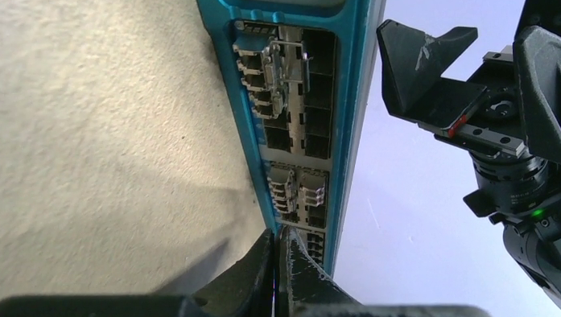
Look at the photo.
What distance is the spot at pixel (95, 99) from the camera at?
=> 62 mm
Depth of the spot at pixel (282, 109) from the viewer?
=> 116 mm
From the viewpoint of this shot, is the spot at pixel (516, 238) under 600 mm away? Return a boolean.
=> true
